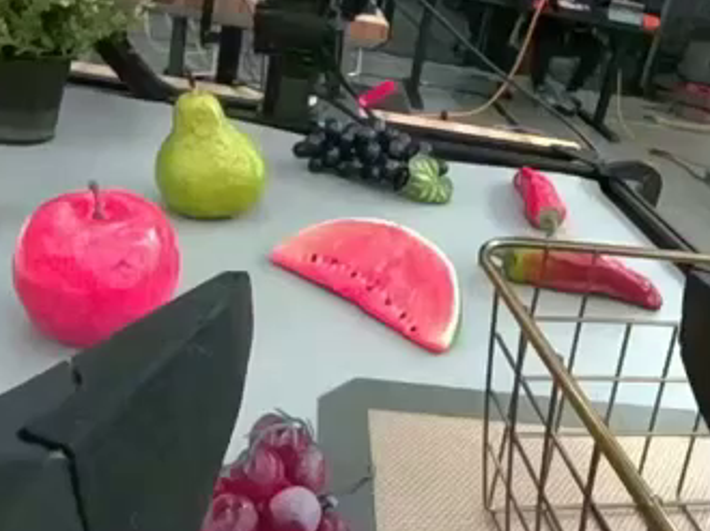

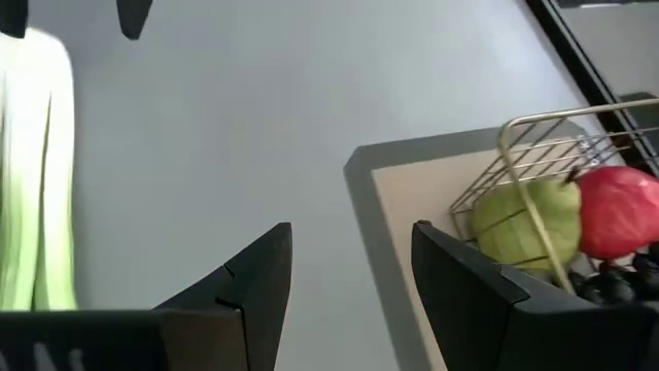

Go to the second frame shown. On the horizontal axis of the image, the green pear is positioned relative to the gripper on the right.
